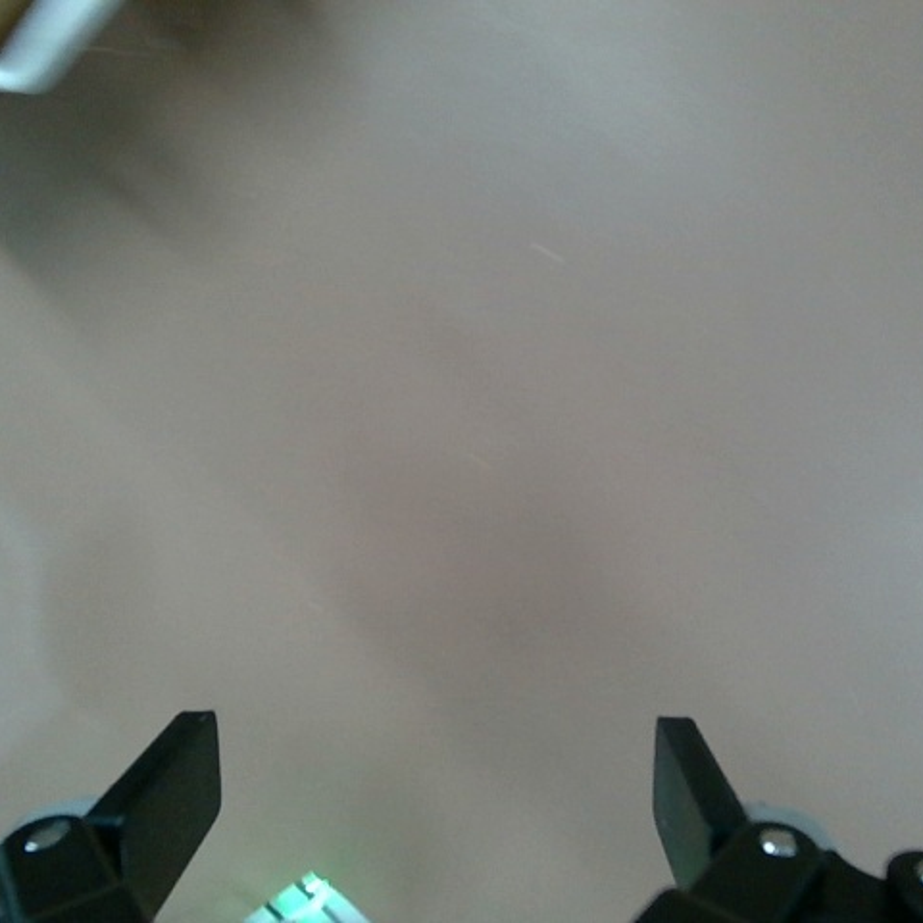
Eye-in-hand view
relative position of the white handle wrt fingertips in gripper coords
In meters, please. Tell me briefly. It needs 0.194 m to the left, 0.242 m up and 0.216 m forward.
